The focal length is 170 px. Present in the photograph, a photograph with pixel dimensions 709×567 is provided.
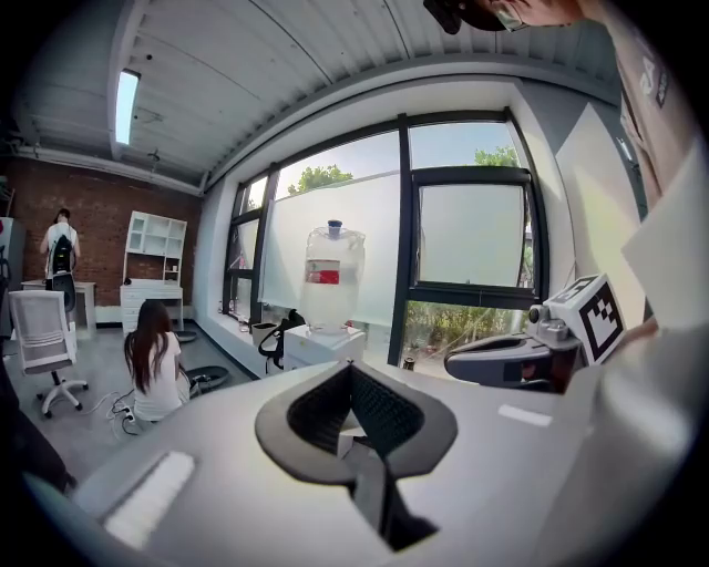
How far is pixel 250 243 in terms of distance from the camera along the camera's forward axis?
7.134 ft

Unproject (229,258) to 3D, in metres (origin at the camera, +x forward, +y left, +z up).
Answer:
(2.331, 1.964, 0.372)

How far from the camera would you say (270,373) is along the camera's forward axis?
1.317 metres

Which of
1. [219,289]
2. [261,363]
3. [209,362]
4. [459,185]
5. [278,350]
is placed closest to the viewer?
[459,185]

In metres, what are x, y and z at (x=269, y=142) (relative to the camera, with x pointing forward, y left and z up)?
(1.545, 0.990, 1.685)

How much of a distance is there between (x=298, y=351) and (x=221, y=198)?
2.799 m

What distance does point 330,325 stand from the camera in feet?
2.397

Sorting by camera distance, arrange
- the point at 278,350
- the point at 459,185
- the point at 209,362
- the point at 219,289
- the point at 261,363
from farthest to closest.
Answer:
1. the point at 219,289
2. the point at 209,362
3. the point at 261,363
4. the point at 278,350
5. the point at 459,185

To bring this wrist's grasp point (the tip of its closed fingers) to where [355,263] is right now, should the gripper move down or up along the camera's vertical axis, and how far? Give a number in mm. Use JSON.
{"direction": "up", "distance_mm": 137}

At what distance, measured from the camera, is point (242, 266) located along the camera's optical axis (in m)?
2.270

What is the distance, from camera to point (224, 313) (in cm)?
229.8

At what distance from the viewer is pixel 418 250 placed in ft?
3.632

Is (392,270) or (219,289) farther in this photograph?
(219,289)

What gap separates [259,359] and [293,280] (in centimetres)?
85.7

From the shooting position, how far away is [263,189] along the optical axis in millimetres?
2098

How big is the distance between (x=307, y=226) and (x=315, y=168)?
27.92 inches

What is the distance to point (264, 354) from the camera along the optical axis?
1284 mm

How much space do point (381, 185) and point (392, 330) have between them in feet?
3.814

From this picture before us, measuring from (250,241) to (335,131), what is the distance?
5.957 feet

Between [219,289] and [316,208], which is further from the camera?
[219,289]

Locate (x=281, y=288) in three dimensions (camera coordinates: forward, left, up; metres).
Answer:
(1.781, 0.780, -0.077)

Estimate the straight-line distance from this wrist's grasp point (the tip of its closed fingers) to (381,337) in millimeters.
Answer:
1233

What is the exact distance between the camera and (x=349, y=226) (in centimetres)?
141.0

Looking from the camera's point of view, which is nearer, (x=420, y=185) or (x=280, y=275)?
(x=420, y=185)

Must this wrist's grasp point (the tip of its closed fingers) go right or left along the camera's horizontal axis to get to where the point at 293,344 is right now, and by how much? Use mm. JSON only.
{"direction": "left", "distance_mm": 277}

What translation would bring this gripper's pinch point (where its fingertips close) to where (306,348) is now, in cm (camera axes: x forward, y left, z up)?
(56.3, 20.3, -23.2)

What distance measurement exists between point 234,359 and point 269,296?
0.903 m
